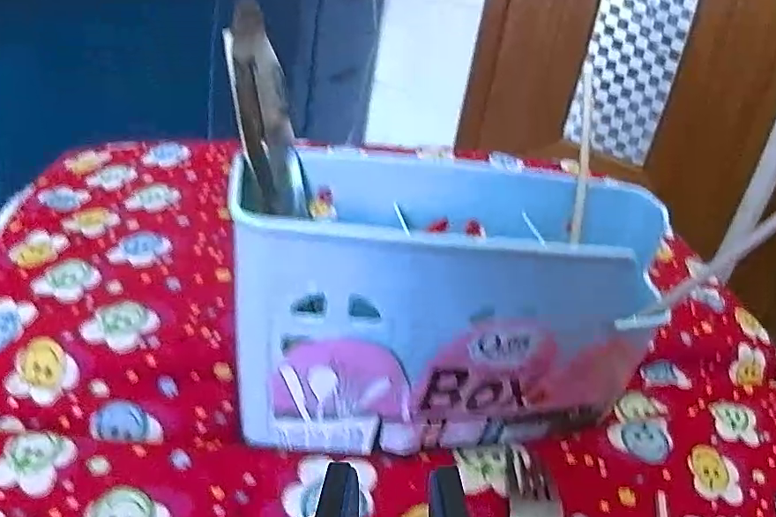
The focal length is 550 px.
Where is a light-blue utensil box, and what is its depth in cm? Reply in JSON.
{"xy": [388, 334], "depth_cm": 19.2}
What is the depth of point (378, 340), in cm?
19.4
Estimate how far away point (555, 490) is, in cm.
22.8
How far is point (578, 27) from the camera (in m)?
1.238
